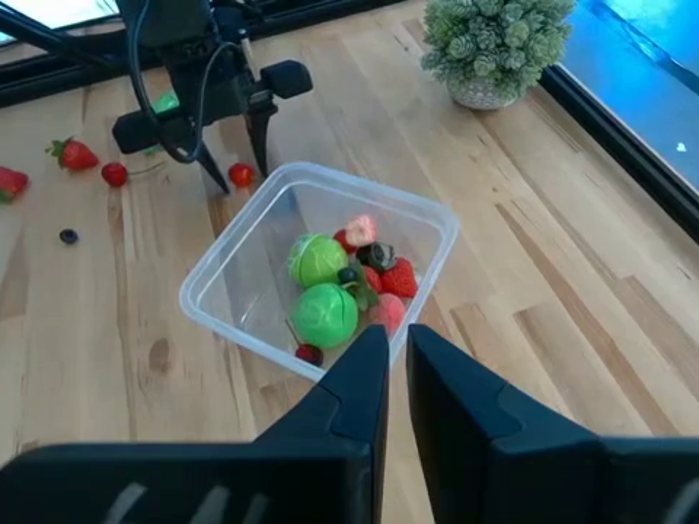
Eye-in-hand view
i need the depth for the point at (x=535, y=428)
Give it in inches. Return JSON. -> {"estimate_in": 2.4}
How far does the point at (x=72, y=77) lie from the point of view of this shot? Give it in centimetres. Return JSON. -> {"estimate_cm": 65.8}
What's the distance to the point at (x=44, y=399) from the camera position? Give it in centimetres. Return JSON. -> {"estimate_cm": 38.6}
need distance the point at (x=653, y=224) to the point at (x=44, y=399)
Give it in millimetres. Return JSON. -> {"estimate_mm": 564}
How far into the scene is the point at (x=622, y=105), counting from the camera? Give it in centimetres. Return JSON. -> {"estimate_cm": 195.4}
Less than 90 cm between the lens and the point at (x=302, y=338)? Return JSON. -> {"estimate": true}
